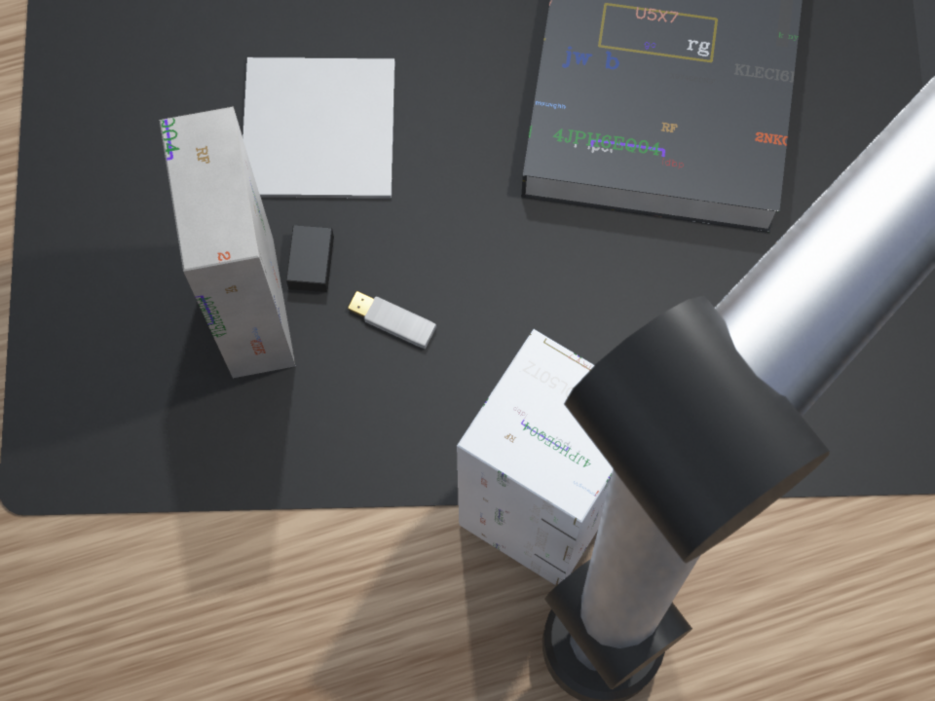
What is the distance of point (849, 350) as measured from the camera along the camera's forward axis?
495 mm

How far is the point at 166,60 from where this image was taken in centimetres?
109.7

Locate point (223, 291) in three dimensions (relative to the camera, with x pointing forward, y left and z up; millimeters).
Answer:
(892, 127, 31)

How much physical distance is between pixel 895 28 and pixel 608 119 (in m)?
0.209

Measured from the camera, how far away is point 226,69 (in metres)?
1.095

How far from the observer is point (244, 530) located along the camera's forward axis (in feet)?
3.307

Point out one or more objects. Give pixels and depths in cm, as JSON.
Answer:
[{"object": "plug", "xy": [393, 319], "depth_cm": 103.7}, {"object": "tile", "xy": [319, 127], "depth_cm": 107.8}]

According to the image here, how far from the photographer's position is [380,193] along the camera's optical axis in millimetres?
1065

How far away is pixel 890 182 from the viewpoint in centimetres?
50.7

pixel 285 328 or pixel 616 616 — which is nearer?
pixel 616 616

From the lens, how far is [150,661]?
98.5 cm

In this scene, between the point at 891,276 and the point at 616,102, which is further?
the point at 616,102

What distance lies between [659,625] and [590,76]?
1.213ft

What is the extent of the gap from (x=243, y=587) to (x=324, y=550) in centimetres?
5.1

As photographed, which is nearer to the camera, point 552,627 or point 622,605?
point 622,605

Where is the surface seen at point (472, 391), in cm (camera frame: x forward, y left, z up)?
(103.1, -0.3, -2.5)

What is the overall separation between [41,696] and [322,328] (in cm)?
27.0

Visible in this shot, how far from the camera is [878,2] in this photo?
110.9cm
